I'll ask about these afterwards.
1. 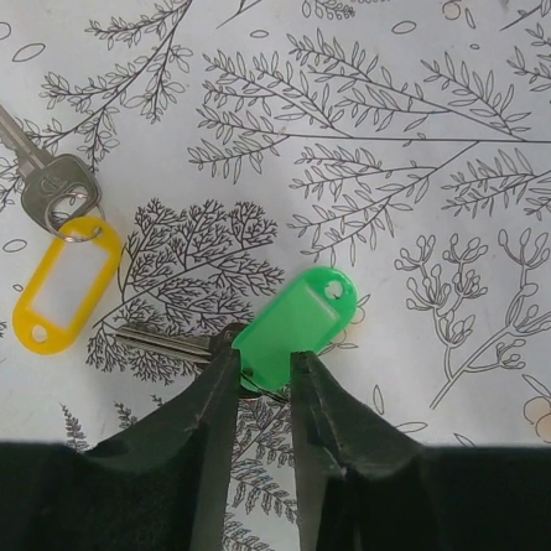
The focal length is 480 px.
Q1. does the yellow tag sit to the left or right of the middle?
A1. left

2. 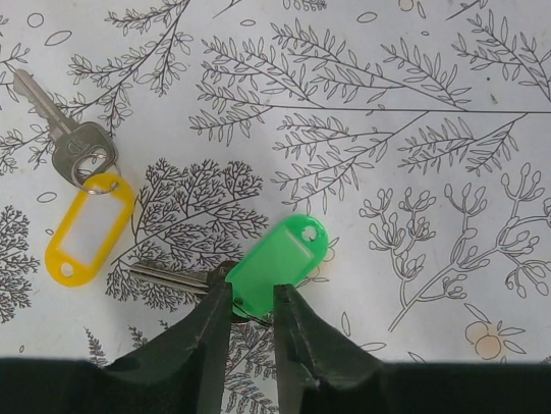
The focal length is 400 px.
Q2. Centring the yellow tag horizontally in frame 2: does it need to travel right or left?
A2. right

